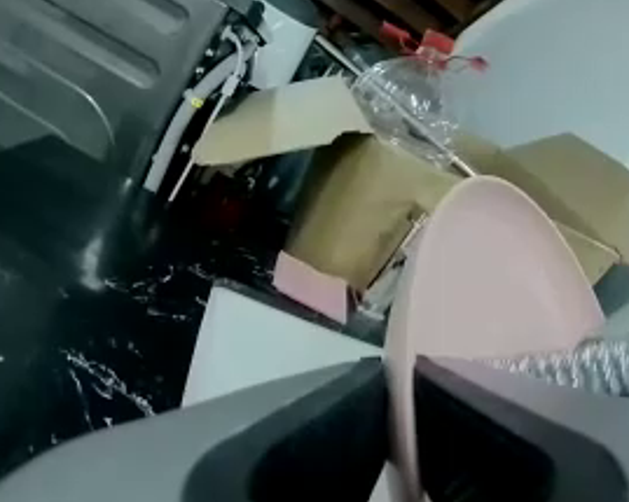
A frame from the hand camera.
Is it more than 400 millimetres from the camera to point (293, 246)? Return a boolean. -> true
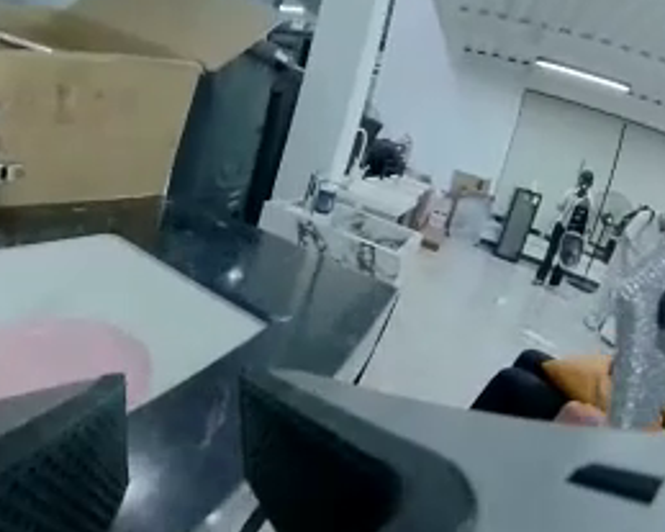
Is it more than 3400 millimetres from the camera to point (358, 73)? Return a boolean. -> false
